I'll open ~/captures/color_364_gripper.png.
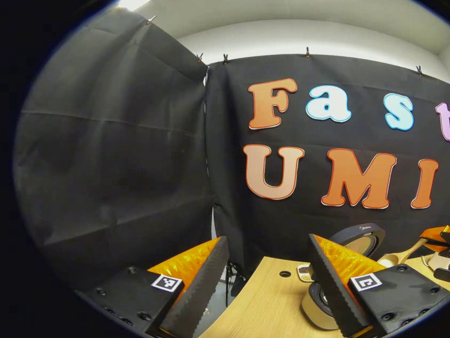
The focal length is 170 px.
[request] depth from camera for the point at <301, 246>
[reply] 0.78 m.
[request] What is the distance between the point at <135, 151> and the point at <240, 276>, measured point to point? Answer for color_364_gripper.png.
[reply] 1.17 m.
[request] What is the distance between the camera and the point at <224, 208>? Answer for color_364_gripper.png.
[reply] 1.06 m.
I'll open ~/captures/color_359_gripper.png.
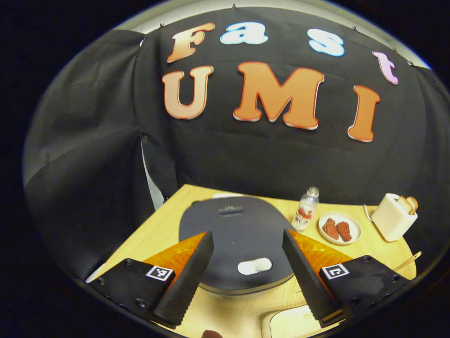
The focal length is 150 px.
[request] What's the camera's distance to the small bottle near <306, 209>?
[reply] 0.40 m.
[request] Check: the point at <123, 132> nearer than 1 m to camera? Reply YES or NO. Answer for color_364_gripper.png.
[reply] YES.
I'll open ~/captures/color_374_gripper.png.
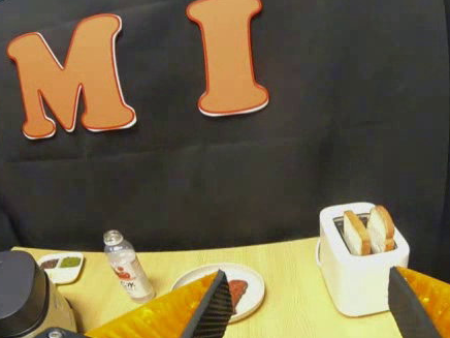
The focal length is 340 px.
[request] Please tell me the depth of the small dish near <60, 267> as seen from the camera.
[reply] 0.83 m.
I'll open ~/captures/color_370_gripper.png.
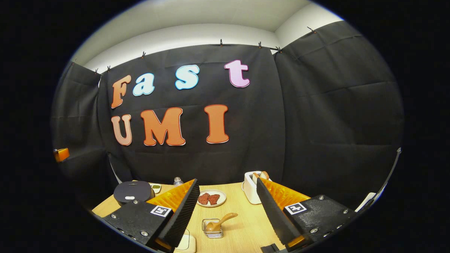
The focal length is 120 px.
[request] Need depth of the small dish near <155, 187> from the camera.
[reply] 0.70 m.
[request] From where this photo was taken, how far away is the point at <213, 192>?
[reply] 0.67 m.
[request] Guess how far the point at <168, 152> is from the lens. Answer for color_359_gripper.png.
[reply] 0.95 m.
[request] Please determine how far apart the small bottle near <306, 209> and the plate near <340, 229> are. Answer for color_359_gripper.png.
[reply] 0.22 m.
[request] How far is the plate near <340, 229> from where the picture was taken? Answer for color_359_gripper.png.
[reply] 0.40 m.
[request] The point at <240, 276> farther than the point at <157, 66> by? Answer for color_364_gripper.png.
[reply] 0.43 m.
